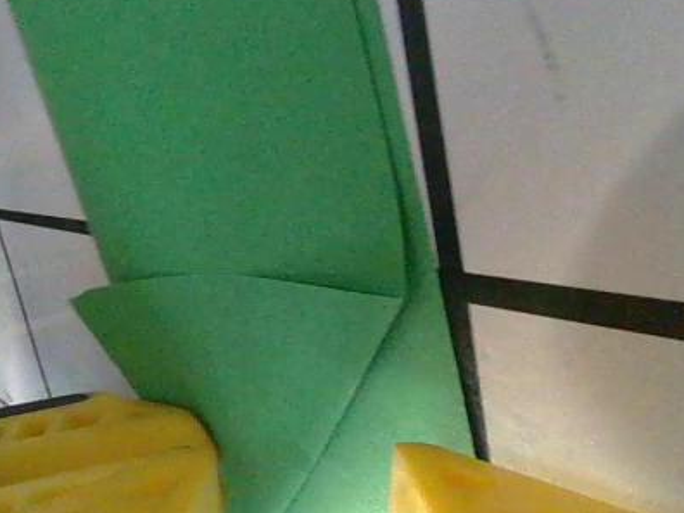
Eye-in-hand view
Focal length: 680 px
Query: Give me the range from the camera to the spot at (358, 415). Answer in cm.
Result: 10.8 centimeters
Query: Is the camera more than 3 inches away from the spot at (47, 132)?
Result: yes
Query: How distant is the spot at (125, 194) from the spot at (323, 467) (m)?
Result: 0.070 meters
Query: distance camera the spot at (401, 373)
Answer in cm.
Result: 9.8 centimeters
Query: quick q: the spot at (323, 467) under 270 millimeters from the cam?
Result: yes
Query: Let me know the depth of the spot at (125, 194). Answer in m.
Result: 0.144 meters
